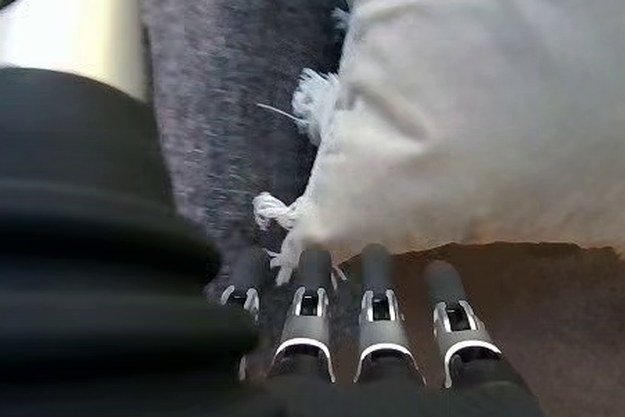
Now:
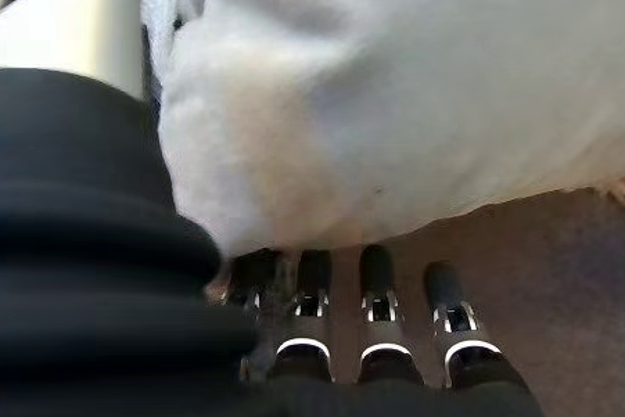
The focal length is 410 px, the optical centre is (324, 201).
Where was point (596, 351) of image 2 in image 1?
[612, 398]
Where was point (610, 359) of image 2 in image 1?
[623, 408]
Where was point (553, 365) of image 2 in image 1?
[572, 403]
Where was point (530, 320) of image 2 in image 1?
[559, 359]
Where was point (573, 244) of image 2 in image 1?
[607, 299]
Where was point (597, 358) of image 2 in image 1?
[613, 404]
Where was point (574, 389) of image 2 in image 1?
out of view
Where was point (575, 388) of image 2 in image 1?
out of view
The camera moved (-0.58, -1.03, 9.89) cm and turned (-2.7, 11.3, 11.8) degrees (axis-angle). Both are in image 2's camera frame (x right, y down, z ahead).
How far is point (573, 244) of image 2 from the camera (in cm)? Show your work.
Same point in image 1: (607, 299)
Lens distortion: small
Corrected for the turn = (607, 299) rotated by (2.7, -11.3, -11.8) degrees = (510, 224)
Parallax in x = 510 − 573 = -63 px
Pixels from centre = 510 − 324 = 186 px
Depth = (focal length × move right − pixels from centre × move ahead) ÷ parallax = (410 × (-0.58) − 186 × 9.89) ÷ (-63) = (-237.8 − 1839.54) ÷ (-63) = -2077.34 ÷ (-63) = 33.0 cm
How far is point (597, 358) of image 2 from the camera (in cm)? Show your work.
Same point in image 1: (613, 404)
Lens distortion: small
Corrected for the turn = (613, 404) rotated by (2.7, -11.3, -11.8) degrees = (530, 312)
Parallax in x = 530 − 597 = -67 px
Pixels from centre = 530 − 324 = 206 px
Depth = (focal length × move right − pixels from centre × move ahead) ÷ parallax = (410 × (-0.58) − 206 × 9.89) ÷ (-67) = (-237.8 − 2037.34) ÷ (-67) = -2275.14 ÷ (-67) = 34.0 cm
